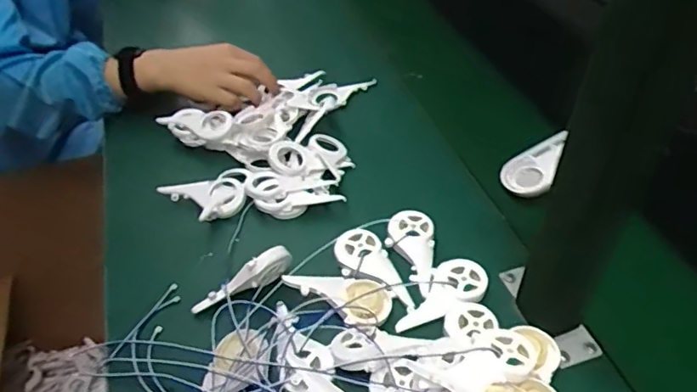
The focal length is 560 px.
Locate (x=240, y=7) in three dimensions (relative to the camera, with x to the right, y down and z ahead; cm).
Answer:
(-20.6, -36.3, 106.8)

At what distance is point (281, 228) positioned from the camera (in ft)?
1.880

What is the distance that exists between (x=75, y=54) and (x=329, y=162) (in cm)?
33.5

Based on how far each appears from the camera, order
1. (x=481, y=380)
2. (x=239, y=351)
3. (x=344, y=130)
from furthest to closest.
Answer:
(x=344, y=130) → (x=239, y=351) → (x=481, y=380)

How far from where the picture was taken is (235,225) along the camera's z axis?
561mm

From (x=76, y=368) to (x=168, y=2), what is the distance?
2.236ft

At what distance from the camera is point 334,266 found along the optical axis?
0.517 meters

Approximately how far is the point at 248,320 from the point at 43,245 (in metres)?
0.635

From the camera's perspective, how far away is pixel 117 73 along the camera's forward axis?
27.48 inches

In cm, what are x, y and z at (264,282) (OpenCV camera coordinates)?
(-7.4, 7.7, 49.4)

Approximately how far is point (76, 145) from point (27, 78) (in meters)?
0.266

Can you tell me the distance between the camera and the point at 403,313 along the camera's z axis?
0.484 metres

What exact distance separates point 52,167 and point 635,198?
2.540 feet

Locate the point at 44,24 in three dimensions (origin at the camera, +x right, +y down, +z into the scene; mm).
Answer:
(-498, -282, 913)

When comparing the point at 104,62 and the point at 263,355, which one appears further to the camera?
the point at 104,62

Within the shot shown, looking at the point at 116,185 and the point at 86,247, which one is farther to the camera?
the point at 86,247

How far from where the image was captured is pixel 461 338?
0.445 metres

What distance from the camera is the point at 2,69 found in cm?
65.9

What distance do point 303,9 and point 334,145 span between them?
0.563 metres

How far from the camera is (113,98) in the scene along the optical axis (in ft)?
2.295

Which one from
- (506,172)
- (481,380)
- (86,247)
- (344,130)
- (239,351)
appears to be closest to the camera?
(481,380)

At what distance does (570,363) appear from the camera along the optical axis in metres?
0.448

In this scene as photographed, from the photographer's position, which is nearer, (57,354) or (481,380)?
(481,380)
